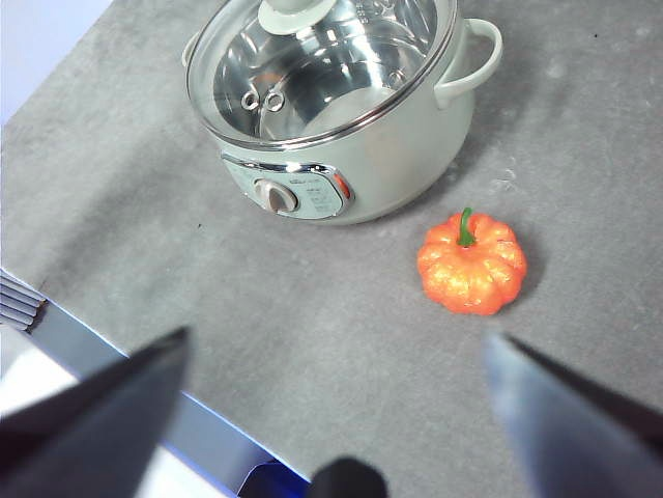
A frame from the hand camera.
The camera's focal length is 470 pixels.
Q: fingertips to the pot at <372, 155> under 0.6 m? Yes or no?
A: yes
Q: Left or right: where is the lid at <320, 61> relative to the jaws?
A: left
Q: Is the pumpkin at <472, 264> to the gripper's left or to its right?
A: right
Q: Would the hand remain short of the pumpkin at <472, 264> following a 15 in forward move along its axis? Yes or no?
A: no
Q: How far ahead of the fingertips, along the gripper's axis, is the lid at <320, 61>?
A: about 17.0 in
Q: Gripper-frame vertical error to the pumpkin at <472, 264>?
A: down 2.6 in
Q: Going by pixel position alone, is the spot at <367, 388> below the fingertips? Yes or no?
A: yes
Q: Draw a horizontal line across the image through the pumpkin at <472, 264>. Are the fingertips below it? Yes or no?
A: yes
